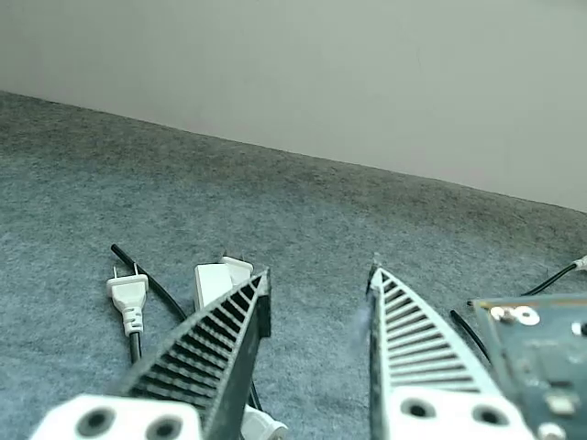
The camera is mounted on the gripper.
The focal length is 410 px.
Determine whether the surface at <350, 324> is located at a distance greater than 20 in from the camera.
no
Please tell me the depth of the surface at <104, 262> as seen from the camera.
Somewhere near 10.6 in.
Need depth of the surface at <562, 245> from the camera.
The depth is 16.5 in.
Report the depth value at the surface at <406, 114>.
The camera is 17.0 in from the surface at <406, 114>.
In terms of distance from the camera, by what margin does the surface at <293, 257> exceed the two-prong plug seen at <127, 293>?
Looks like 2.9 in.
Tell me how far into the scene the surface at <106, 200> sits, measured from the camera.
Approximately 12.7 in.
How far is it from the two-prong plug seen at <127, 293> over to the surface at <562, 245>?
It comes to 16.1 in.
